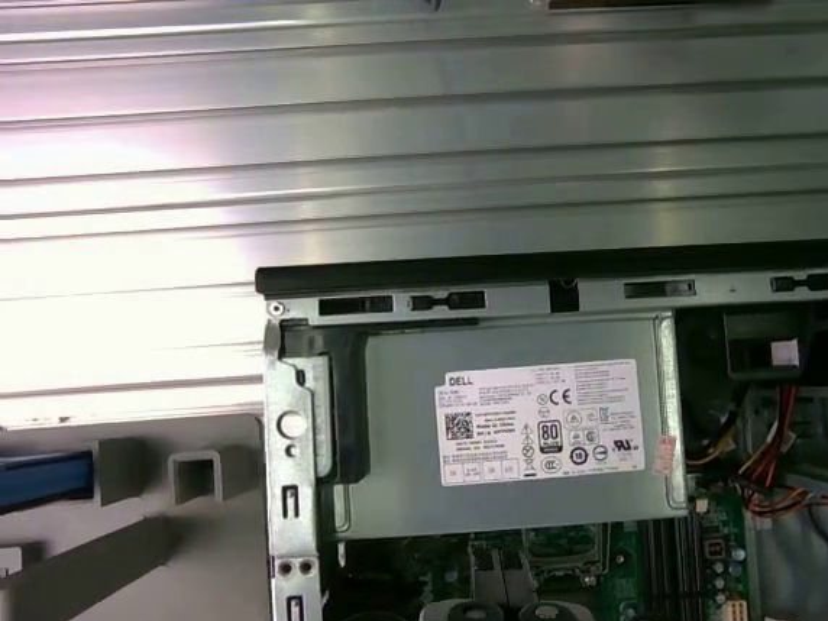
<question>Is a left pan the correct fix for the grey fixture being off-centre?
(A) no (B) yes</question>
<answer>B</answer>
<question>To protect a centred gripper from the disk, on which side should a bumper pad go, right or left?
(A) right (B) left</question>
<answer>B</answer>
